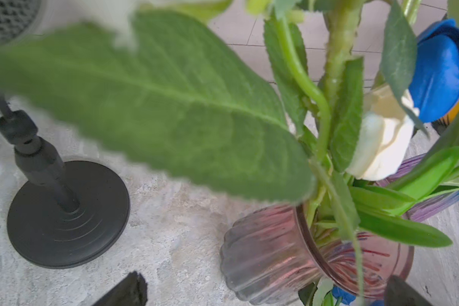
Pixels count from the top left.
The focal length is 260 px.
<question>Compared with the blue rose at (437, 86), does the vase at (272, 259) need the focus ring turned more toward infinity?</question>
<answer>yes</answer>
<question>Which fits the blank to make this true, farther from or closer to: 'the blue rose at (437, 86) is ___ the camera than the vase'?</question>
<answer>closer to</answer>
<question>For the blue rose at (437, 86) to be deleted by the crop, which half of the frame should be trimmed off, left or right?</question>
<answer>right</answer>
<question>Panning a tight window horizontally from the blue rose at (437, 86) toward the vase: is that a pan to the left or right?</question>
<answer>left</answer>
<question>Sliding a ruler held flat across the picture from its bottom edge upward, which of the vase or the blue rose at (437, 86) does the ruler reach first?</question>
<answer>the vase</answer>
